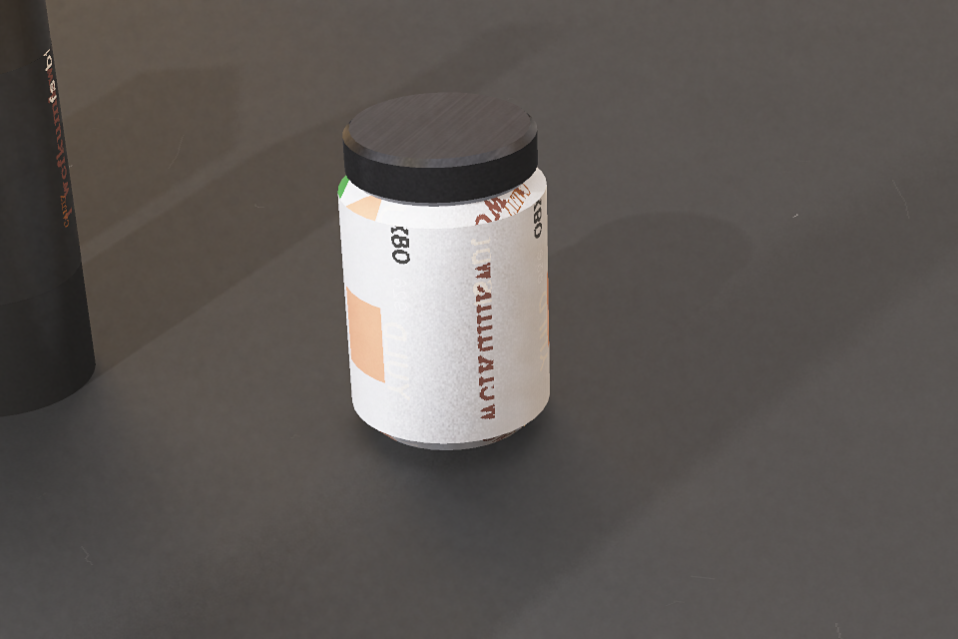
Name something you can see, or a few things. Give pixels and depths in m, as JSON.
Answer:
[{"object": "jar", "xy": [445, 269], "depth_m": 0.563}]

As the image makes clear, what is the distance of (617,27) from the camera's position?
959 mm

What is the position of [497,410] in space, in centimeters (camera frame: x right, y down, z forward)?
(0.6, 2.8, 58.9)

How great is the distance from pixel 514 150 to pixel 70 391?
0.18 m

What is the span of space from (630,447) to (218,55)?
1.380ft

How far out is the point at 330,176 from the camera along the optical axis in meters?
0.80

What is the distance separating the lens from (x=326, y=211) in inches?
30.17

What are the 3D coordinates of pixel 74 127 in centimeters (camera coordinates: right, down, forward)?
(-18.1, -8.6, 85.8)

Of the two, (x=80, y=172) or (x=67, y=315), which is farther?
(x=80, y=172)

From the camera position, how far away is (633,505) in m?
0.57

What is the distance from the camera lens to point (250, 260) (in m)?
0.73

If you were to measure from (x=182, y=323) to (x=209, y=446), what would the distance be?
0.290 feet

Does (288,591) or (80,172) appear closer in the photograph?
(288,591)

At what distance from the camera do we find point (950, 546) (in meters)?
0.54

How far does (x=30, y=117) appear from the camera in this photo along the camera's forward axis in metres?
0.59

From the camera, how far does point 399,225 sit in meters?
0.56

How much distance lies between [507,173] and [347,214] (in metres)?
0.05

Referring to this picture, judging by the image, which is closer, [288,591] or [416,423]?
[288,591]
